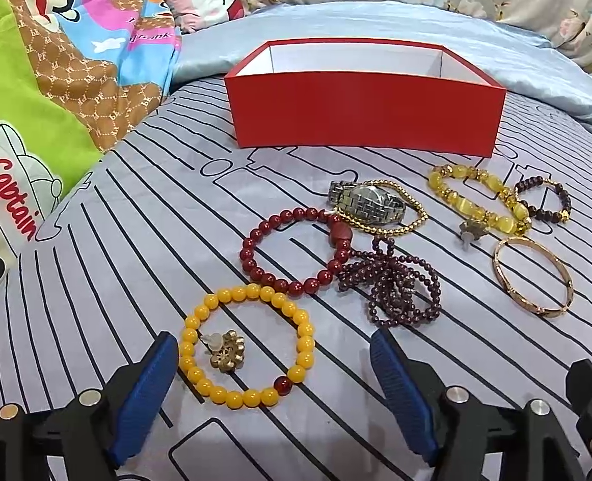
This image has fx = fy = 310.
[request] Identify the one closer to the camera: the point at 74,132 or the point at 398,239. Reply in plain English.
[reply] Depth-wise, of the point at 74,132 and the point at 398,239, the nearer is the point at 398,239.
[request] Camera distance of the small gold flower charm at pixel 224,352 (centimetres)? Reply in plain English.
[reply] The distance from the camera to the small gold flower charm at pixel 224,352 is 12.9 cm.
[request] Distance, the small gold flower charm at pixel 224,352 to the striped bedsheet at pixel 119,244 (centimetres)? Reply in plain English.
[reply] The estimated distance from the striped bedsheet at pixel 119,244 to the small gold flower charm at pixel 224,352 is 11.5 cm.
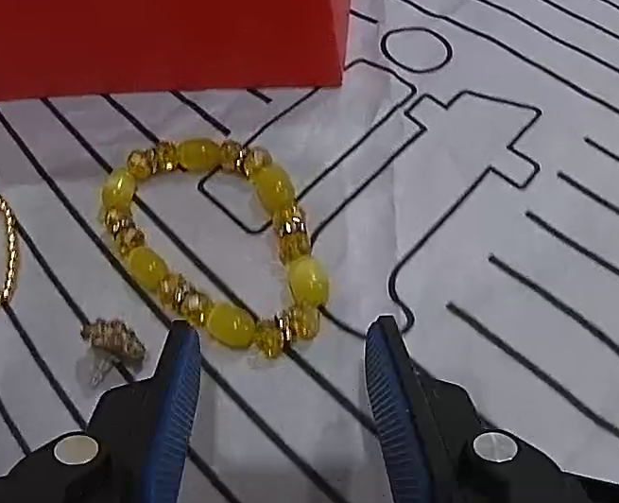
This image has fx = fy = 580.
[request] Identify the one closer to the camera: the red box at pixel 108,30 or the small gold earring at pixel 112,340. Reply in plain English.
[reply] Depth-wise, of the red box at pixel 108,30 and the small gold earring at pixel 112,340, the nearer is the small gold earring.
[request] Camera distance of the point at 151,91 (centimetres)? Reply in plain English.
[reply] The distance from the camera to the point at 151,91 is 20.4 cm.
[request] Distance, the red box at pixel 108,30 to the point at 439,150 (centimetres)? Reply in plain English.
[reply] The estimated distance from the point at 439,150 to the red box at pixel 108,30 is 11.6 cm.
